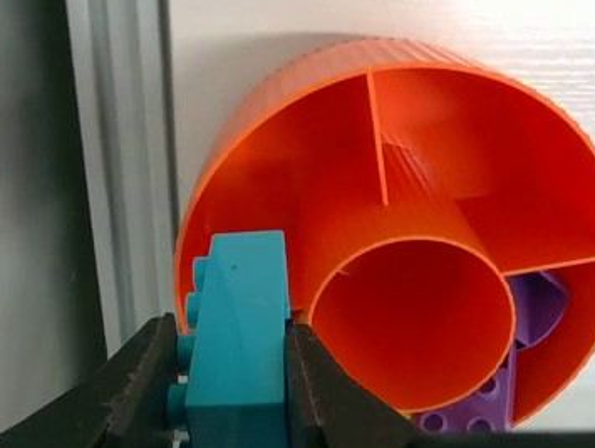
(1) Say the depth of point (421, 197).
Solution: 21.6 cm
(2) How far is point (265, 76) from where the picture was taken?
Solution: 28.5 cm
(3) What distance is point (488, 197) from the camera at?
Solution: 27.1 cm
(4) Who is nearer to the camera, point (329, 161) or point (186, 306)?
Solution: point (186, 306)
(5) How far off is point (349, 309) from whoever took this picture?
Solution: 24.4 cm
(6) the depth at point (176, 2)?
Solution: 27.2 cm
